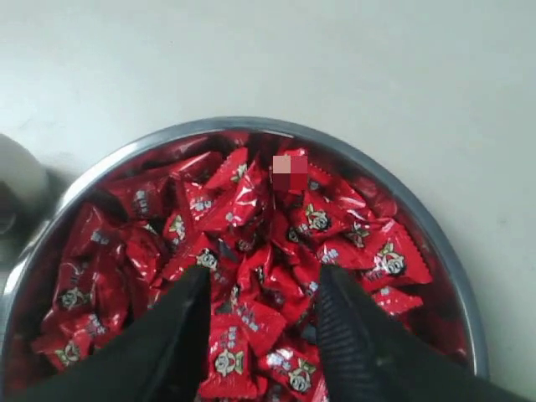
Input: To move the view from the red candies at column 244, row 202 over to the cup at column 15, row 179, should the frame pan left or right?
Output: Left.
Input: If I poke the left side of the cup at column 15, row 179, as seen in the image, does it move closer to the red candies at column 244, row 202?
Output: Yes.
